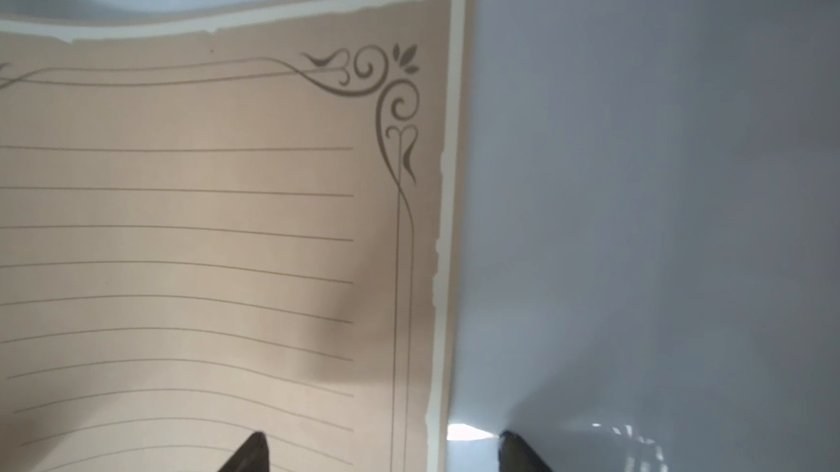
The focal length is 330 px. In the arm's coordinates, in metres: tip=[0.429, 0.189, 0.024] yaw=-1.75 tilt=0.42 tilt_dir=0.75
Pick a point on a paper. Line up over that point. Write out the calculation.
Paper: pixel (192, 193)
Going straight down, the gripper lands at: (393, 424)
Offset right in the picture ≈ -0.067 m
Offset up in the picture ≈ 0.067 m
Picture right, in the arm's axes = (cos(yaw), sin(yaw)) = (cos(-1.75), sin(-1.75)) = (-0.178, -0.984)
Picture up, in the arm's axes = (-sin(yaw), cos(yaw)) = (0.984, -0.178)
Move = offset right × picture right + offset up × picture up = -0.067 × (-0.178, -0.984) + 0.067 × (0.984, -0.178) = (0.078, 0.054) m
New position = tip + move = (0.429, 0.189) + (0.078, 0.054) = (0.507, 0.243) m
Distance to move = √(0.078² + 0.054²) = 0.095 m
Already lined up (within 0.02 m)? 0.095 ≥ 0.02, so no
